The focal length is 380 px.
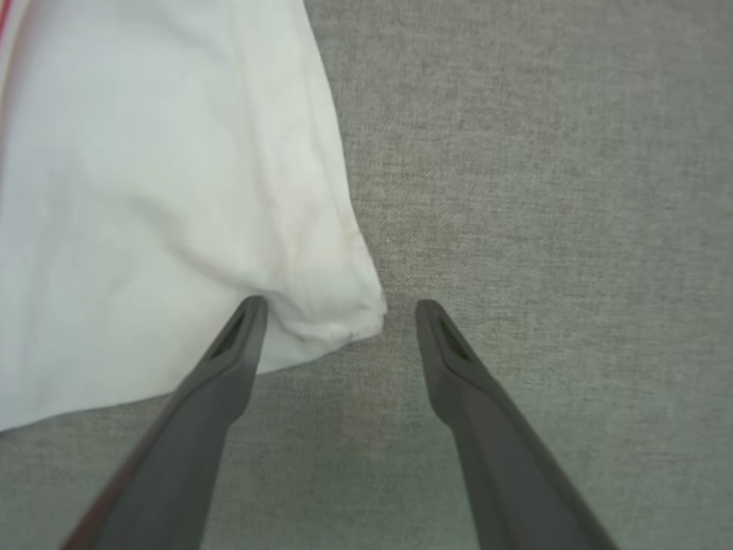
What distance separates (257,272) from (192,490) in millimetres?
51

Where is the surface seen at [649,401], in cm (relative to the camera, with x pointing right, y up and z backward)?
(8.8, -4.0, -12.4)

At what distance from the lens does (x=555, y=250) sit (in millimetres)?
116

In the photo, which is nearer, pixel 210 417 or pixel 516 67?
pixel 210 417

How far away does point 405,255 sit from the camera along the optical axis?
10.8 cm

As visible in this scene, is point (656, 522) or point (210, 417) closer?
point (210, 417)

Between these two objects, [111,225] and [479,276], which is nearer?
[111,225]

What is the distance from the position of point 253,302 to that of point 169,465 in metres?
0.045

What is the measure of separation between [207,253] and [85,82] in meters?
0.054

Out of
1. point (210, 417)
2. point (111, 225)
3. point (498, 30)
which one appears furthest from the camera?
point (498, 30)

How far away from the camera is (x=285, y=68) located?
0.313ft

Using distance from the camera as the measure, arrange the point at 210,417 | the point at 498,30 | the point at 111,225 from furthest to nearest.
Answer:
the point at 498,30 → the point at 111,225 → the point at 210,417

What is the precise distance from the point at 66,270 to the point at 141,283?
0.066 feet

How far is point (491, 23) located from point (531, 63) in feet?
0.054

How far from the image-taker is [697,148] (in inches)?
4.89

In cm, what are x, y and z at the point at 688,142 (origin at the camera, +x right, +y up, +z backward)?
(10.0, 4.1, -12.4)

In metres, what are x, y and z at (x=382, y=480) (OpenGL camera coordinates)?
(0.005, -0.061, -0.111)

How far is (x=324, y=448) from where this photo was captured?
108 millimetres

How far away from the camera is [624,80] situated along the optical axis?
11.9 cm

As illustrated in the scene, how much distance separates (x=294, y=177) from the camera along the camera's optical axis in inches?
3.72

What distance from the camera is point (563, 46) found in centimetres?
11.5

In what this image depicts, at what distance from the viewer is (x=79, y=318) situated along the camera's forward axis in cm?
9.2
